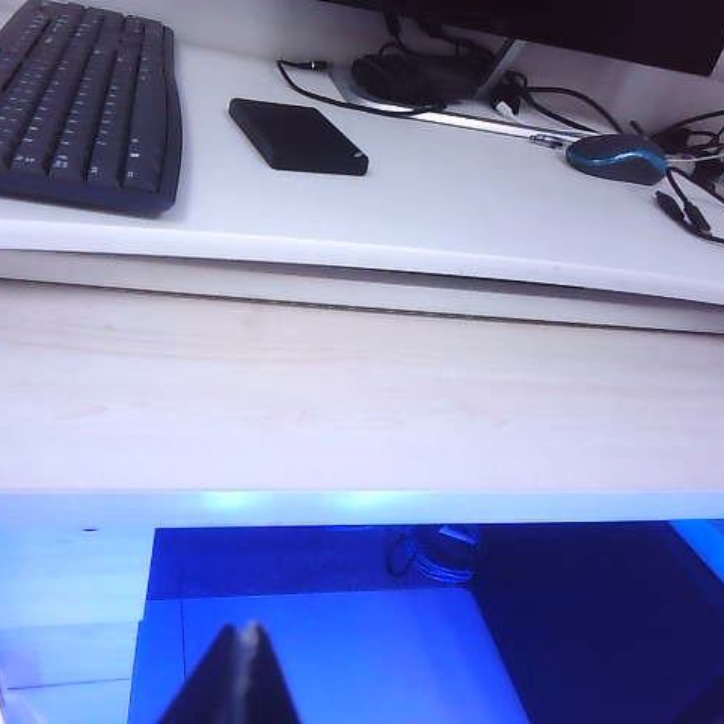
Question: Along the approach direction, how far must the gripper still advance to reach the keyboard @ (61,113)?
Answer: Roughly 38.9cm

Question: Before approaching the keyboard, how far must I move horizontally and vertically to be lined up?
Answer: 15.1cm left, 0.7cm up

